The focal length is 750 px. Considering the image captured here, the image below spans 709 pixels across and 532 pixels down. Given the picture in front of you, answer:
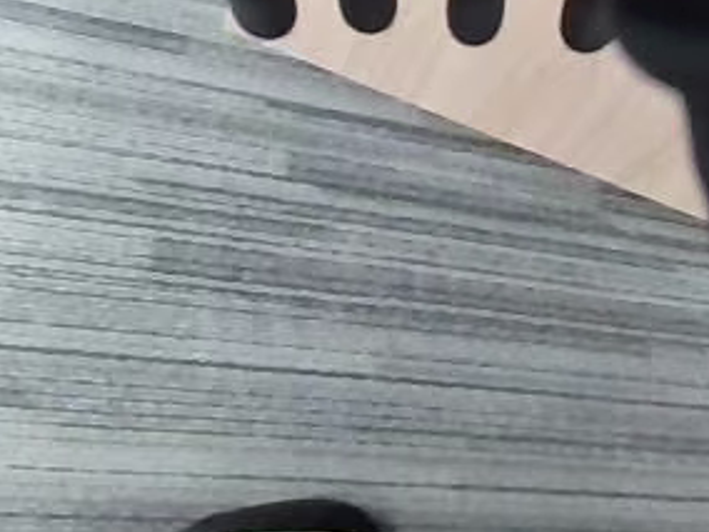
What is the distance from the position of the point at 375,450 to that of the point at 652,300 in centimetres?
23.3

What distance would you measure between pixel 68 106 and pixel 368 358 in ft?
0.820

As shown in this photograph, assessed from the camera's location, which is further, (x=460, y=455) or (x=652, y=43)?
(x=460, y=455)

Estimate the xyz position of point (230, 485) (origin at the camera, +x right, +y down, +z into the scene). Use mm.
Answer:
(-66, 121, 457)

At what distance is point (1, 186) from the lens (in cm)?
48.7

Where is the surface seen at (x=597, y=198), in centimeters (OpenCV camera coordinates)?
(18.8, -5.2, 56.1)

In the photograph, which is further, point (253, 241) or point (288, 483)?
point (253, 241)

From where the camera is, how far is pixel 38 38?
52.2cm

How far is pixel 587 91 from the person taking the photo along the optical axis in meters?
0.419

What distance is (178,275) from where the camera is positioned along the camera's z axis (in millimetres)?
488

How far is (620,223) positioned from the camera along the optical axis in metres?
0.557

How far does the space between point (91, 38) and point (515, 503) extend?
1.350 feet

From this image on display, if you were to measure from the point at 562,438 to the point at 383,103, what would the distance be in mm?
267

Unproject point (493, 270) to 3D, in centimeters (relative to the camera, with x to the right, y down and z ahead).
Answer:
(9.8, 0.3, 52.5)

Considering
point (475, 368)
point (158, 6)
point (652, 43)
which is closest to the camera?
point (652, 43)

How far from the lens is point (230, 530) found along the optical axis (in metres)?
0.449

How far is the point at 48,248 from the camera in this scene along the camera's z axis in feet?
1.575

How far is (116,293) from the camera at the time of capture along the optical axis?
479 mm

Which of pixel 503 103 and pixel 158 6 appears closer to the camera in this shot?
pixel 503 103

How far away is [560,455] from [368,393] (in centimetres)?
13.4

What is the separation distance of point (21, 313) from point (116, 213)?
0.076 m

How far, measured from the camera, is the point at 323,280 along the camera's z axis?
50.3 cm

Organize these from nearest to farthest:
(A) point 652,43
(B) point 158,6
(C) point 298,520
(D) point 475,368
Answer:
1. (A) point 652,43
2. (C) point 298,520
3. (D) point 475,368
4. (B) point 158,6
